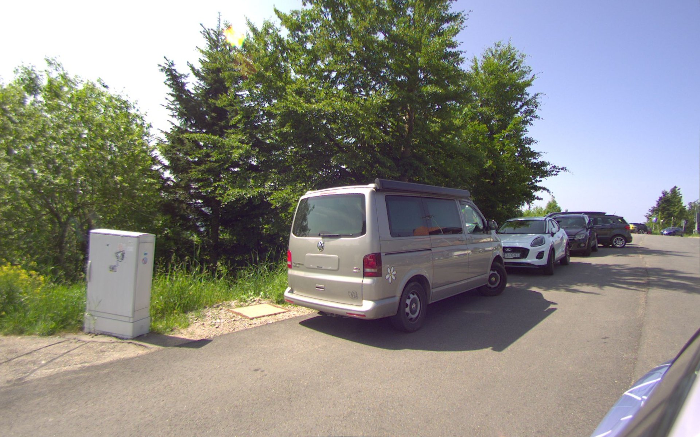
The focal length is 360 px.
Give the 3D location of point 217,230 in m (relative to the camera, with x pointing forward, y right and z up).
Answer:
(14.02, -4.95, -0.60)

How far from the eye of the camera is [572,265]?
1129 cm

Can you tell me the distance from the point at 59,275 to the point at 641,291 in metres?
10.5

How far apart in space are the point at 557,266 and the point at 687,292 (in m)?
3.98

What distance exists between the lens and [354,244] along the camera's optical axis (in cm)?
459

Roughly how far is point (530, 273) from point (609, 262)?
3907 mm

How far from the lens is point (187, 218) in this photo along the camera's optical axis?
12.0 meters

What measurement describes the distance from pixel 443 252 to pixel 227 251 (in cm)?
922

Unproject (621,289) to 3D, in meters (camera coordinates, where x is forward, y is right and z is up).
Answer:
(7.28, 5.55, -1.46)

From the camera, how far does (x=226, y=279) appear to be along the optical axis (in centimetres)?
1281

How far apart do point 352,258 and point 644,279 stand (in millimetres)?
7858

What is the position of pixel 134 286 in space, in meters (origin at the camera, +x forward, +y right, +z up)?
(12.00, -6.99, -2.31)

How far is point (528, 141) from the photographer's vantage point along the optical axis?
17.6m

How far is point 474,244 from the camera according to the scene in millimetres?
6323

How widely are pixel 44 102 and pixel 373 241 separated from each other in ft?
23.8

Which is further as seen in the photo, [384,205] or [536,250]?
[536,250]

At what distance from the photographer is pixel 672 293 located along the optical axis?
6799 millimetres

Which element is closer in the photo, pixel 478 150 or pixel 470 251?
pixel 470 251

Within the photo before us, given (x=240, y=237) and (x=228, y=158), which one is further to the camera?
(x=240, y=237)

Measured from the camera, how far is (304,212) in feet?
17.6

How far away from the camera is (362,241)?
4.48 m

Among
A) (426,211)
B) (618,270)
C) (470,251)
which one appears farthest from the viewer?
(618,270)

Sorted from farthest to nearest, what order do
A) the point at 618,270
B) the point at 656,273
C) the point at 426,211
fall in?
the point at 618,270 > the point at 656,273 > the point at 426,211
